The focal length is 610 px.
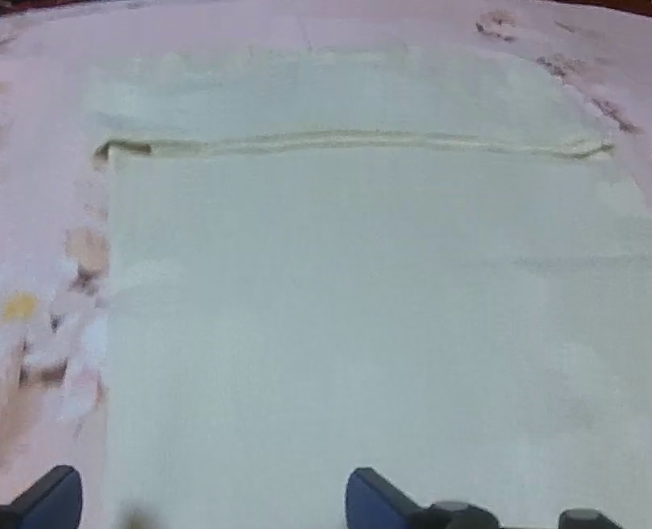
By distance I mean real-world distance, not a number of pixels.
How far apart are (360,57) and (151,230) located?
0.300 metres

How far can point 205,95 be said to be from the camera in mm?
443

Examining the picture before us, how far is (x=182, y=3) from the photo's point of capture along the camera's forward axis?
622mm

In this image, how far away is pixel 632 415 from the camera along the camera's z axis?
0.846ft

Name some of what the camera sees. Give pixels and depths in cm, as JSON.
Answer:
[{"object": "cream-white garment", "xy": [394, 287], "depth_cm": 30.3}]

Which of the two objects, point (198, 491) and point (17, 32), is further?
point (17, 32)

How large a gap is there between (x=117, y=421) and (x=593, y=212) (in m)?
0.328

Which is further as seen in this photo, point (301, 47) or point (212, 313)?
point (301, 47)

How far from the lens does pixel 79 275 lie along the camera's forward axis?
0.288 m

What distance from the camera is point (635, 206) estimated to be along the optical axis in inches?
15.90

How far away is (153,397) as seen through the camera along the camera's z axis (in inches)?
9.37

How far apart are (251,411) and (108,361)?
0.225 ft

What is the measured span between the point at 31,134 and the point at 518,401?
0.359m

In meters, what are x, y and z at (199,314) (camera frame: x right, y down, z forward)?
(-0.059, 0.023, 0.275)

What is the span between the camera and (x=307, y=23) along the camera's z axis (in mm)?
588

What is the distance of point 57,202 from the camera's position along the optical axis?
33.2 cm

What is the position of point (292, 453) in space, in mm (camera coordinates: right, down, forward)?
(-12, 73, 225)
